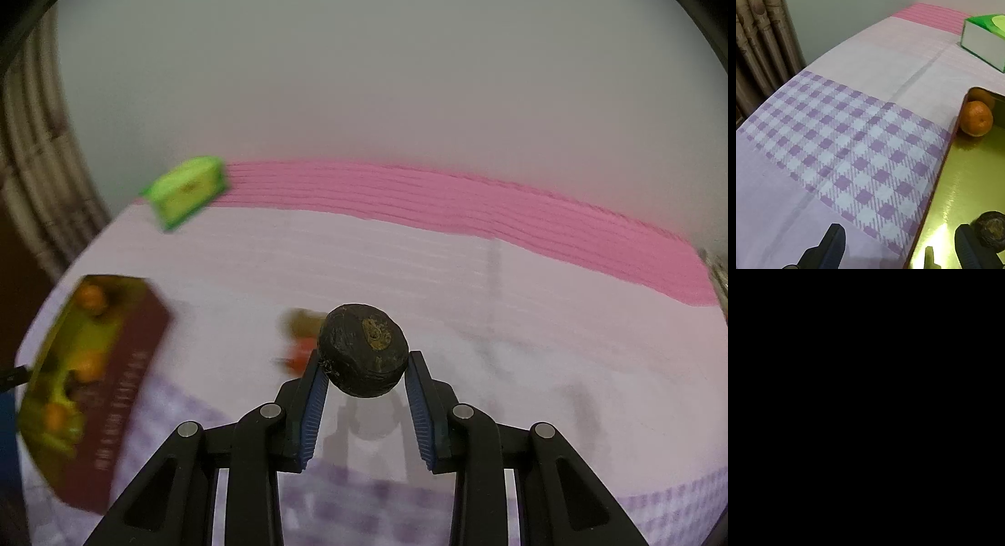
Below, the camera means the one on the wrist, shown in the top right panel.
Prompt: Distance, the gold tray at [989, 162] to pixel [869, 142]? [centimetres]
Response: approximately 12.8 cm

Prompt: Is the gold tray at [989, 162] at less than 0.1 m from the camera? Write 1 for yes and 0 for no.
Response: 0

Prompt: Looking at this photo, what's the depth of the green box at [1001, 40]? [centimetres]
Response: approximately 26.6 cm

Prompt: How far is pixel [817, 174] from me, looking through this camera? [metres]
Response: approximately 0.212 m

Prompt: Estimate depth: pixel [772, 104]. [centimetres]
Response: approximately 29.2 cm

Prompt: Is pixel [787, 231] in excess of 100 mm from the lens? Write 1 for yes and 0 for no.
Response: 1

